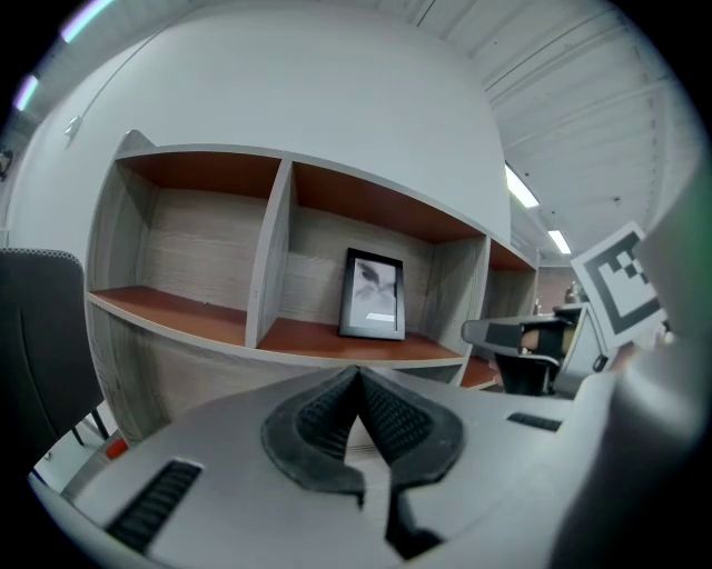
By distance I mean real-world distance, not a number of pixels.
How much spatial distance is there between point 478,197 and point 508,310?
33.3 centimetres

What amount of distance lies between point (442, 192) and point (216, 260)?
50.1 cm

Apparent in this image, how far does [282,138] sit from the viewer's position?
9.94 inches

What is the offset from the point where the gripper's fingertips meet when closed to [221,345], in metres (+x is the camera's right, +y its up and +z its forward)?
(-0.146, -0.010, 0.032)

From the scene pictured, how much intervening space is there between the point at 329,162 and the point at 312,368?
333mm

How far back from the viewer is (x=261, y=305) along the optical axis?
16.1 centimetres

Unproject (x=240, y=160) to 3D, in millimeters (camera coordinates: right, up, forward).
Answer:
(-132, 143, 145)

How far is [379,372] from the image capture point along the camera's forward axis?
97mm

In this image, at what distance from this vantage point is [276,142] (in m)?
0.251

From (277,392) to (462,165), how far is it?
0.605 meters

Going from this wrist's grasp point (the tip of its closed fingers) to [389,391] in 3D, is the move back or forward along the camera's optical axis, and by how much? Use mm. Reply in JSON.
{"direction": "back", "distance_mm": 35}

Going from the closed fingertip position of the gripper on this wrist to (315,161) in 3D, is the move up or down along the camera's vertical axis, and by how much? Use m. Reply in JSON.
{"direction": "up", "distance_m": 0.186}

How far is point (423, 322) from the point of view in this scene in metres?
0.350

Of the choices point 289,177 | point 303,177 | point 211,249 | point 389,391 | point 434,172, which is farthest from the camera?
point 434,172

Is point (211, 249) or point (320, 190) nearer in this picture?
point (320, 190)

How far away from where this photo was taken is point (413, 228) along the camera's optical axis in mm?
289

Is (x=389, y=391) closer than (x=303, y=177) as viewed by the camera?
Yes

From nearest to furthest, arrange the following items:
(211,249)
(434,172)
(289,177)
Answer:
(289,177) → (211,249) → (434,172)

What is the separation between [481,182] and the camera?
396 mm

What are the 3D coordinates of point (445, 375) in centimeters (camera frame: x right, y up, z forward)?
(16.2, -16.3, 25.9)

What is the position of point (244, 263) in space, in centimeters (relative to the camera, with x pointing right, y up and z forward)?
(-19.1, 3.5, 25.7)

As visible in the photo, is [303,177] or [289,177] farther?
[303,177]

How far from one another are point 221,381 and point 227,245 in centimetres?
26.6

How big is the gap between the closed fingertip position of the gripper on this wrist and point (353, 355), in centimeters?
9.0

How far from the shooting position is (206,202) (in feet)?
0.743

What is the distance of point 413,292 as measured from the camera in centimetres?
34.8

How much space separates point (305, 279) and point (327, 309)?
6.8 centimetres
